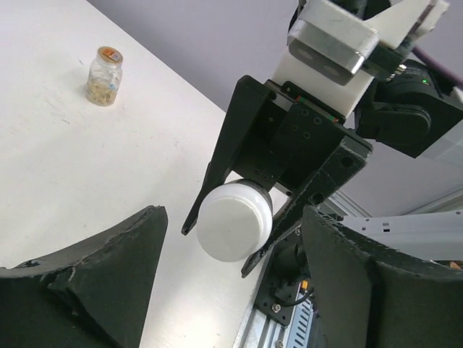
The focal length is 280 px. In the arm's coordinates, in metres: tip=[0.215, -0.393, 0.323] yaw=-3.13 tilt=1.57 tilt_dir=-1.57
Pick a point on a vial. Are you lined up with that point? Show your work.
Vial: at (105, 75)
Going straight down, the gripper lands at: (206, 235)
Offset right in the image ≈ -0.123 m
Offset up in the image ≈ 0.341 m
Image right, in the arm's axes = (cos(yaw), sin(yaw)) = (cos(-3.13), sin(-3.13)) = (-1.000, -0.012)
Image up, in the arm's axes = (-sin(yaw), cos(yaw)) = (0.012, -1.000)
Move = offset right × image right + offset up × image up = -0.123 × (-1.000, -0.012) + 0.341 × (0.012, -1.000) = (0.127, -0.340) m
Goal = tip + move = (0.215, -0.393) + (0.127, -0.340) = (0.342, -0.733) m
Distance to move = √(0.127² + (-0.340)²) = 0.363 m
Lined up (within 0.02 m)? 0.363 ≥ 0.02, so no
